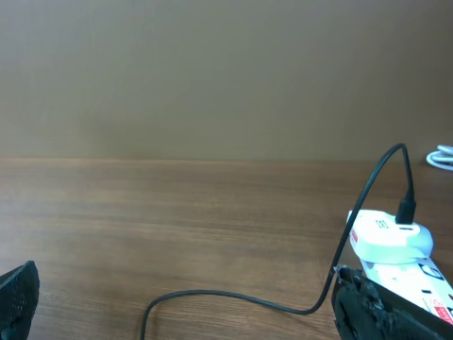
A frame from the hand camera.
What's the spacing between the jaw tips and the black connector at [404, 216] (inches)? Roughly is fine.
12 inches
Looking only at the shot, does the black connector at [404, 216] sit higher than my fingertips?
yes
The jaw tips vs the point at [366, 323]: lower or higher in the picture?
higher
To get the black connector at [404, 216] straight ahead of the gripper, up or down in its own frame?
down
